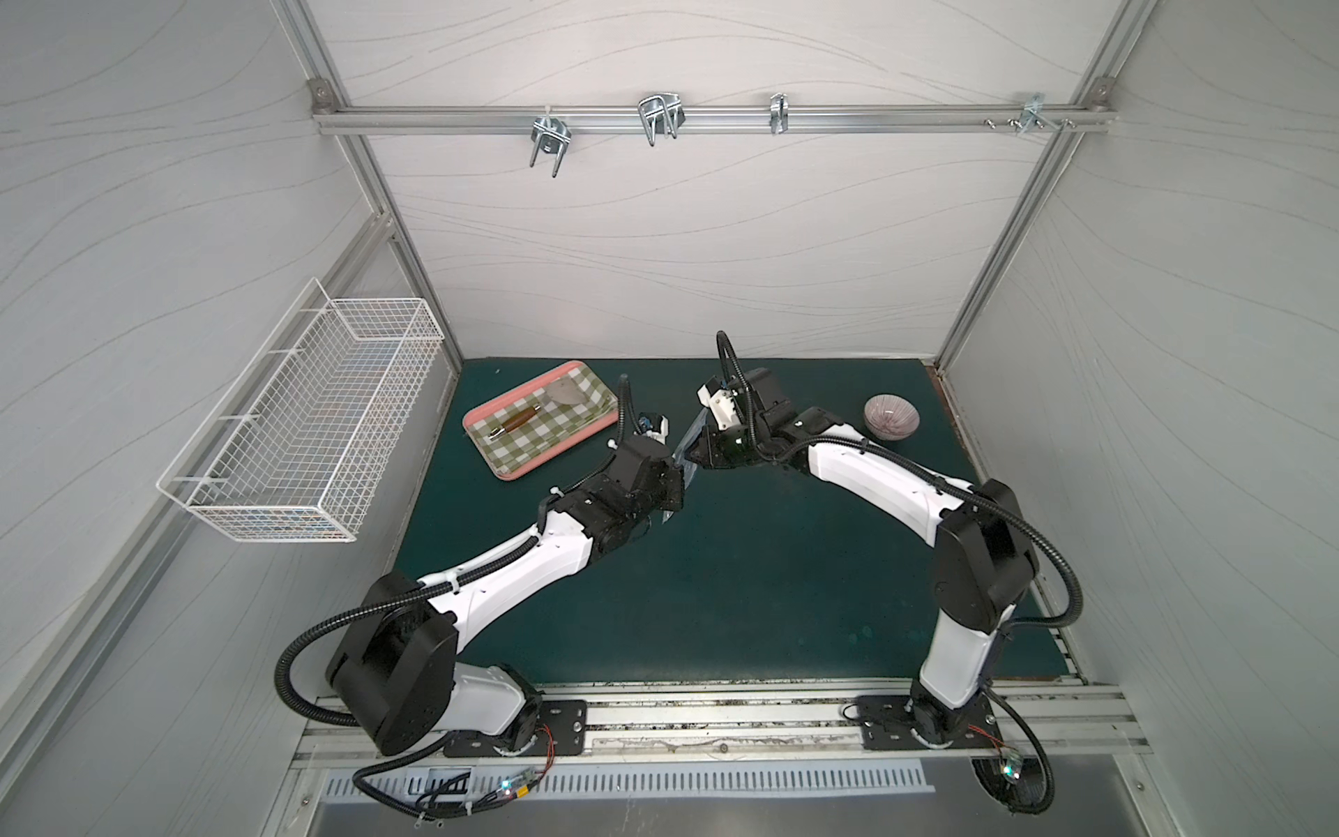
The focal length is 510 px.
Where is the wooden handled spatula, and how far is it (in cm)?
(563, 389), 115.7 cm
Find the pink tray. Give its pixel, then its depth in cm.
(515, 432), 109.3 cm
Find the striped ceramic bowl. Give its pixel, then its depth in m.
(890, 417), 1.116 m
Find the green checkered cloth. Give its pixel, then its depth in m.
(553, 412), 1.132 m
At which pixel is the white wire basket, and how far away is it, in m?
(344, 378), 0.770 m
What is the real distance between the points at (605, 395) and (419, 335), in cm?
44.8
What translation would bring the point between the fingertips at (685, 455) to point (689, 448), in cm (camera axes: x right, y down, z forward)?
0.6, -1.5, -2.2
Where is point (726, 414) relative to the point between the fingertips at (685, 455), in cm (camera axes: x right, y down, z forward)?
6.5, -7.0, -4.9
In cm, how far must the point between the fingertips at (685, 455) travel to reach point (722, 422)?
11.0
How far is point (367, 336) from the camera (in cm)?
82.1
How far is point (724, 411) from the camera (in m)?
0.811
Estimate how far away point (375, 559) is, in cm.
92.3
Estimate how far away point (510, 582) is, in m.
0.492
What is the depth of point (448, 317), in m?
1.154
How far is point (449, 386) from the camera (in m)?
1.222
